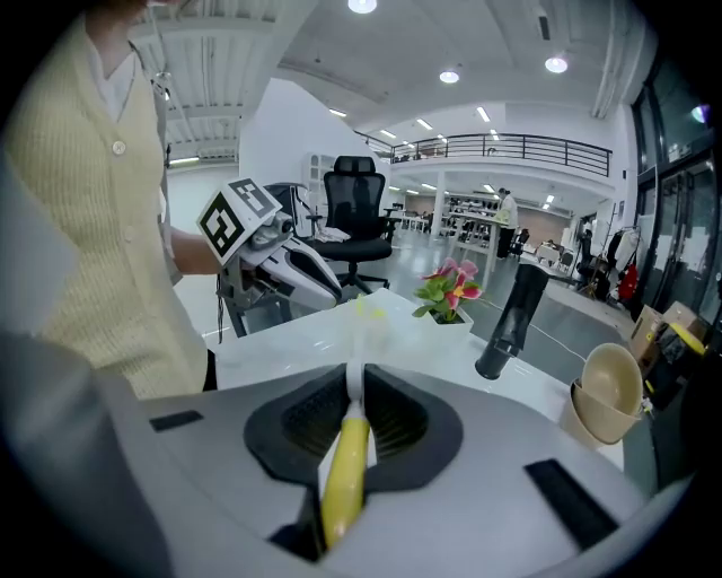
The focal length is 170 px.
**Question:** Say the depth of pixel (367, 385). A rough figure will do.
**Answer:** 4 inches.

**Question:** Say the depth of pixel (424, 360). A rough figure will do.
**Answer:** 10 inches.

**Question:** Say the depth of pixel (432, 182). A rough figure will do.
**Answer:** 192 inches.

